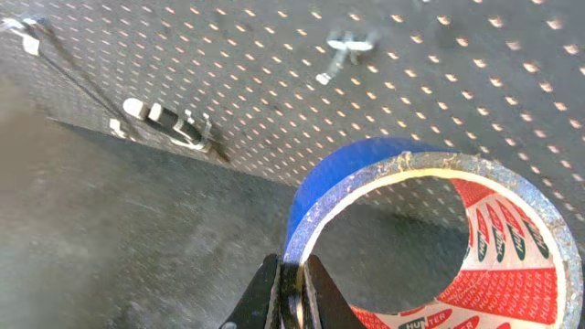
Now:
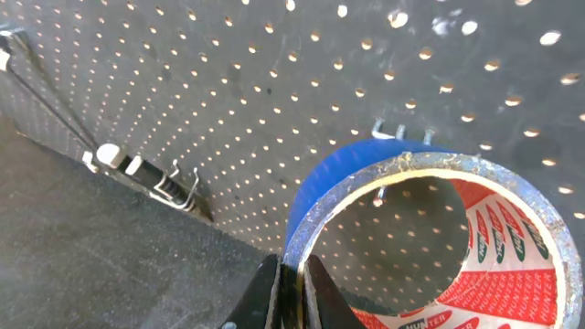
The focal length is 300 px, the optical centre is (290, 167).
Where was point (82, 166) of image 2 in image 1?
[111, 137]
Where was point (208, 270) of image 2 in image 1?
[232, 202]
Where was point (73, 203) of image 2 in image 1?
[110, 168]
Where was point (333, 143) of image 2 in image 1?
[308, 65]
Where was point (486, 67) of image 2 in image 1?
out of view
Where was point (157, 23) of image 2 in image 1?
out of view
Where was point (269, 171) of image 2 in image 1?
[265, 102]
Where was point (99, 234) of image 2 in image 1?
[137, 188]
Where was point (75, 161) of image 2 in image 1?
[104, 134]
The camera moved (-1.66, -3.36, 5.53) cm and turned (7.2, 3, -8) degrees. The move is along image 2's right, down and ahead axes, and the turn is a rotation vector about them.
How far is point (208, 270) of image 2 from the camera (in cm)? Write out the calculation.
Same point in image 1: (232, 202)
Lens distortion: small
With the camera's turn undone = (232, 202) rotated by (-7.2, -3, 8) degrees = (207, 232)
Shift in y = 232 - 270 = -38 px
Pixels from centre = 232 - 167 = 65 px
Depth = (focal length · move down - pixels from centre · move ahead) / shift = (300 · (-3.36) - 65 · 5.53) / (-38) = (-1008 - 359.45) / (-38) = -1367.45 / (-38) = 36.0 cm
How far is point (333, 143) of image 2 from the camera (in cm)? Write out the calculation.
Same point in image 1: (308, 65)
Lens distortion: small
With the camera's turn undone = (308, 65) rotated by (-7.2, -3, 8) degrees = (303, 108)
Shift in y = 108 - 143 = -35 px
Pixels from centre = 108 - 167 = -59 px
Depth = (focal length · move down - pixels from centre · move ahead) / shift = (300 · (-3.36) - (-59) · 5.53) / (-35) = (-1008 - (-326.27)) / (-35) = -681.73 / (-35) = 19.5 cm
